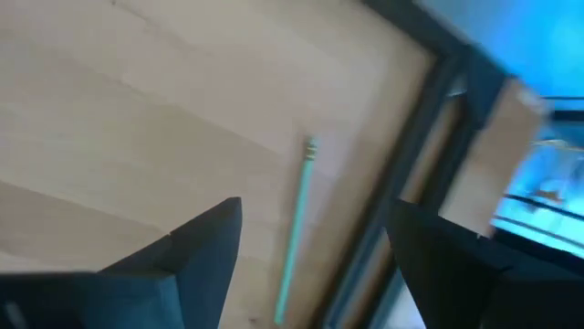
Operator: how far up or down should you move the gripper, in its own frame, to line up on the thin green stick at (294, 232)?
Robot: down by 9.3 cm
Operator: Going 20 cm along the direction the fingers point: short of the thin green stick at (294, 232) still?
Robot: no
